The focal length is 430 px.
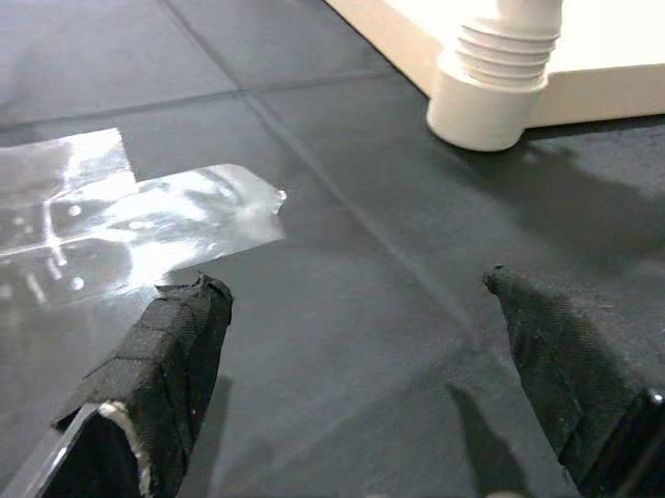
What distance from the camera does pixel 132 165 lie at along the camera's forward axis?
8.40 inches

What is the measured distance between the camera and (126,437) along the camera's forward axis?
0.201ft

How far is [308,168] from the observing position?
223 millimetres

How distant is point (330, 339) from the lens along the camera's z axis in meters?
0.156

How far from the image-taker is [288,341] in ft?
0.505

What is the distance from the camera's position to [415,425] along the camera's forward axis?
0.450 feet

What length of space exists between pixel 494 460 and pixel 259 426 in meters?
0.074

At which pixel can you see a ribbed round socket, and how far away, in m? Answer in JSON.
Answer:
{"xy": [497, 73], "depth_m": 0.200}

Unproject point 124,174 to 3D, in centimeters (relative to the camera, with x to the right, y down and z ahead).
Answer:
(-10.3, -3.5, 20.8)

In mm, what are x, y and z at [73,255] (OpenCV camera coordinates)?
(-107, 4, 173)

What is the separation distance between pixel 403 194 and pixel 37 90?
227mm

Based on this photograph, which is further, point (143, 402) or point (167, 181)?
point (167, 181)

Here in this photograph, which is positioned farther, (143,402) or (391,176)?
(391,176)

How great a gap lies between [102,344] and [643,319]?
0.208m

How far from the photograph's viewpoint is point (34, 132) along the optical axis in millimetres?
226

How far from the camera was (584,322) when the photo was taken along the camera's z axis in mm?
72

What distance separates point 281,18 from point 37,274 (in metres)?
0.293

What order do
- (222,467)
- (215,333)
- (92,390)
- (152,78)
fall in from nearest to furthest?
(92,390)
(215,333)
(222,467)
(152,78)
